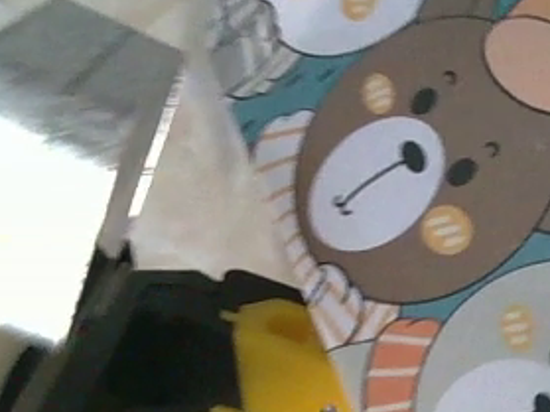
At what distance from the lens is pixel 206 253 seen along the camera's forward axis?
273mm

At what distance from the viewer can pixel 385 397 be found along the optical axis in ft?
0.41

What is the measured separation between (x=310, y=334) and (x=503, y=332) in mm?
63

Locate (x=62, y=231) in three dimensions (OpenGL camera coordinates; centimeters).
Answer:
(-2.8, -0.4, -10.8)

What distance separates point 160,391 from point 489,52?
94mm

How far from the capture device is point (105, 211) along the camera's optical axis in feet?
0.35

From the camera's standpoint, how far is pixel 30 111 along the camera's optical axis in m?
0.10

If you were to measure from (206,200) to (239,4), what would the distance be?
0.367 ft

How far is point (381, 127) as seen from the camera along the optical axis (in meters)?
0.14

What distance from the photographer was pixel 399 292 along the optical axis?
12.9 centimetres

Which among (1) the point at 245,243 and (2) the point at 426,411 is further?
(1) the point at 245,243

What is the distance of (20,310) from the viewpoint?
0.375 feet

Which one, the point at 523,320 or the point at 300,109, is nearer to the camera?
the point at 523,320

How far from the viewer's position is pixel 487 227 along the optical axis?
0.12 metres

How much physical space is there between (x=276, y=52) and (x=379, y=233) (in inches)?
1.96

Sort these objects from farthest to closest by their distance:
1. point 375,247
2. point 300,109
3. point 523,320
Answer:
point 300,109
point 375,247
point 523,320

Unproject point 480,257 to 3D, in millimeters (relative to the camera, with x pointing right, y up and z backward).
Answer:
(33, -8, -121)

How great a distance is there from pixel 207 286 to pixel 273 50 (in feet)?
0.17

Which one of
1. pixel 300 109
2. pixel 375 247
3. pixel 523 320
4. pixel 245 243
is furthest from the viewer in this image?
pixel 245 243

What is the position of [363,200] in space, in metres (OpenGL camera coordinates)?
(0.016, 0.001, -0.140)

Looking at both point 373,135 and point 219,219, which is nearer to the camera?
point 373,135

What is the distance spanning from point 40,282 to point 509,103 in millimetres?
77

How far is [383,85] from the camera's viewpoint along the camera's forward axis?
14.4 centimetres
